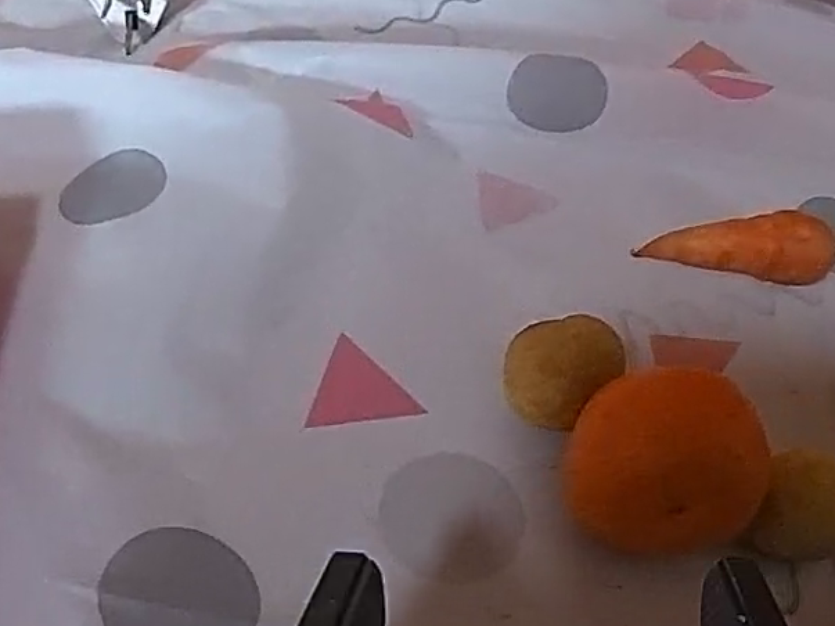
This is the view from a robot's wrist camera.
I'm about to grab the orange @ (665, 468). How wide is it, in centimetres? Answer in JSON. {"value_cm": 4.1}
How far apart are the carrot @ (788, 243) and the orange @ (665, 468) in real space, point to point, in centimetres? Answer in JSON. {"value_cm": 10.4}
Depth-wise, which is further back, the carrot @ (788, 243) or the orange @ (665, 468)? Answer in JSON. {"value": "carrot"}
